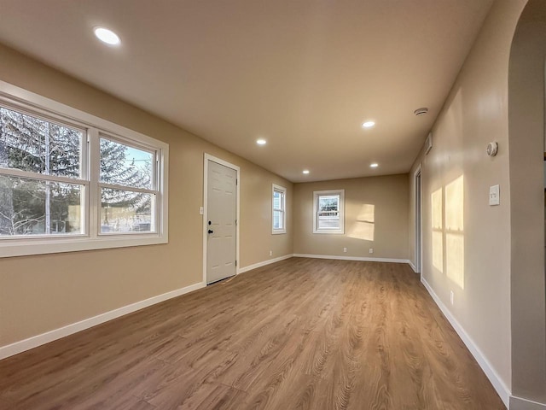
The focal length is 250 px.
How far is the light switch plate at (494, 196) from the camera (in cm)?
153.2
